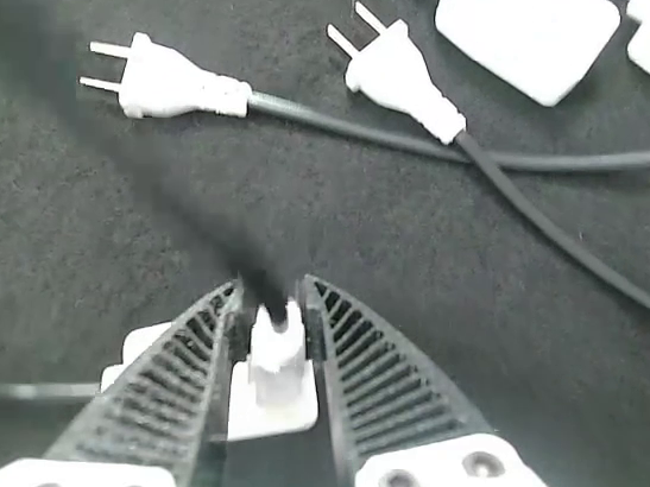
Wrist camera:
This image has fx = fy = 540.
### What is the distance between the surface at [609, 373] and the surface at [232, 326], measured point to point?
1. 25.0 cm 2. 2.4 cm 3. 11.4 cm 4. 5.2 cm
3.

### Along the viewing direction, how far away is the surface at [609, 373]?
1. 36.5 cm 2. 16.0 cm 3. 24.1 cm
2.

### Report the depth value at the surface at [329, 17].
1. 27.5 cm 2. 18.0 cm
2.

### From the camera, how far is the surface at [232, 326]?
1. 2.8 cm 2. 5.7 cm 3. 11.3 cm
3.

